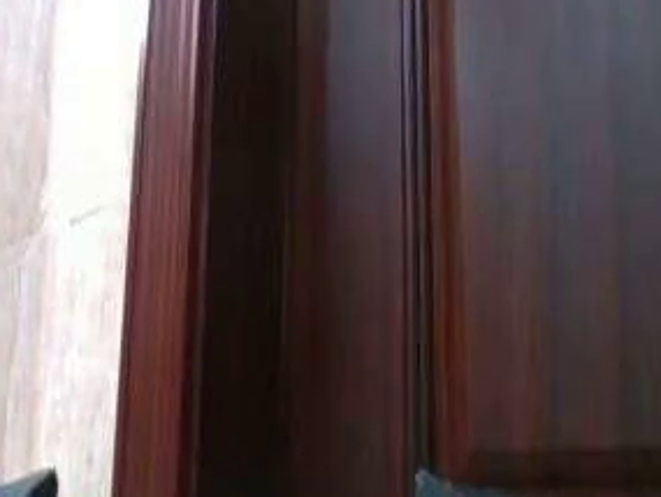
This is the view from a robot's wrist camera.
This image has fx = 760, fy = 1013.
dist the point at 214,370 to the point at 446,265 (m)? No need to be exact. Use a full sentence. The Euclidean distance from the point at 214,370 to the point at 446,265 measures 0.18 metres.
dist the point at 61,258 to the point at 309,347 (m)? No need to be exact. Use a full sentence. The Euclidean distance from the point at 61,258 to the point at 309,347 measures 0.28 metres.
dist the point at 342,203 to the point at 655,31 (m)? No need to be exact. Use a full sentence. The Euclidean distance from the point at 342,203 to the point at 655,31 measures 0.24 metres.
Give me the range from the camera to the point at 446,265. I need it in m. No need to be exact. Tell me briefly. The point at 446,265 is at a depth of 0.58 metres.
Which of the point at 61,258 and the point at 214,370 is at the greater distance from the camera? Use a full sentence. Of the two, the point at 61,258 and the point at 214,370, the farther is the point at 61,258.
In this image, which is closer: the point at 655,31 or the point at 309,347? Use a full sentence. The nearer to the camera, of the point at 655,31 and the point at 309,347, is the point at 655,31.
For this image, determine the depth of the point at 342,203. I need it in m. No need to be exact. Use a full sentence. As far as I can tell, the point at 342,203 is 0.64 metres from the camera.
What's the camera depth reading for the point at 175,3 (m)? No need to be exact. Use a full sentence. From the viewpoint of this photo, the point at 175,3 is 0.64 metres away.
